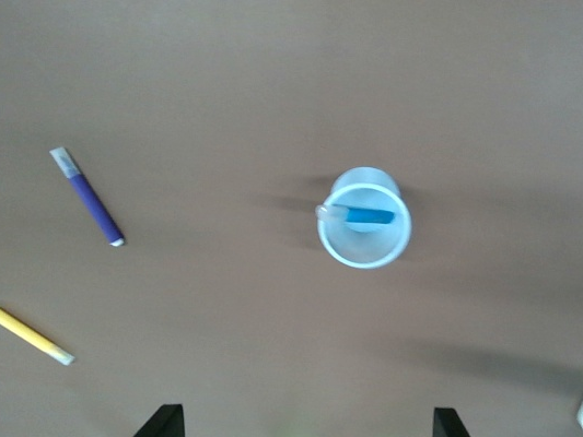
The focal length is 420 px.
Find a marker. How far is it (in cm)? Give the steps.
Location: (77, 179)
Endpoints: (56, 148), (120, 244)
Size in the image = sqrt((120 - 56)^2 + (244 - 148)^2) = 115 px
True size ≈ 13.5 cm
Depth = focal length * true size / size in the image = 420 * 13.5 / 115 = 49.3 cm
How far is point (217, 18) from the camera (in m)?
0.443
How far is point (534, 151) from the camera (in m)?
0.475
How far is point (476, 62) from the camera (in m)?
0.443
